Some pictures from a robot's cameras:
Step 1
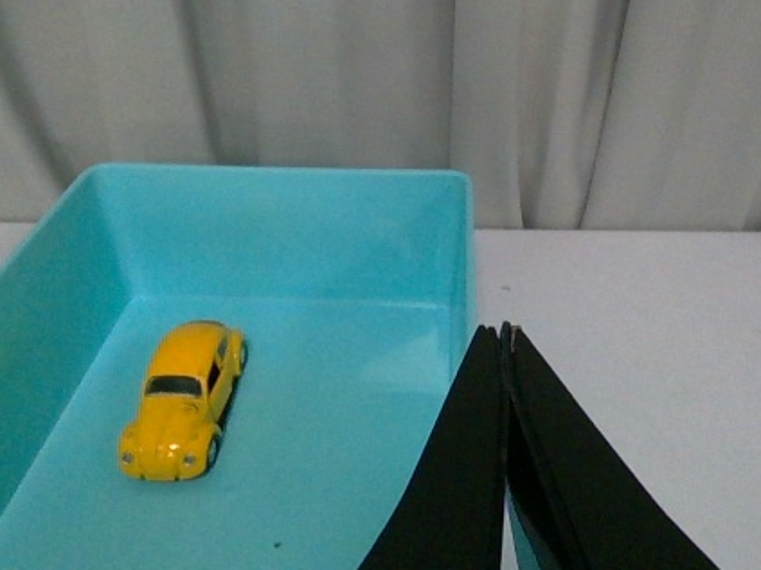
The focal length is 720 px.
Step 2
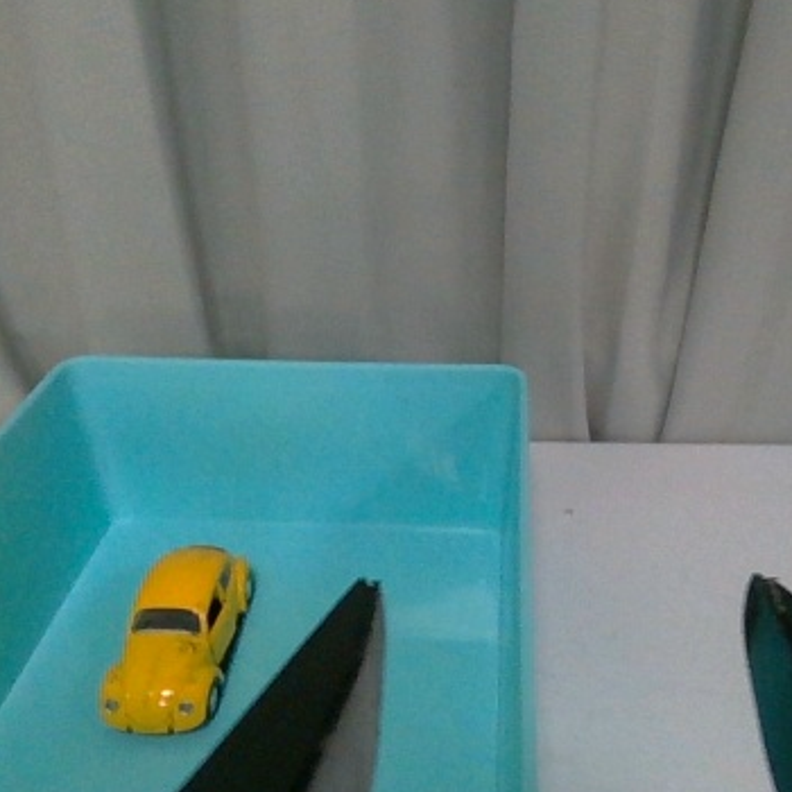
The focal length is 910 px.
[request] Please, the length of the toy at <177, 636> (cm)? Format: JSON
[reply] {"value_cm": 8.9}
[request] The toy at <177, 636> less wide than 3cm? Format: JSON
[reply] {"value": false}
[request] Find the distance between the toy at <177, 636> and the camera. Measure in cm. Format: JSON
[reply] {"value_cm": 39.3}
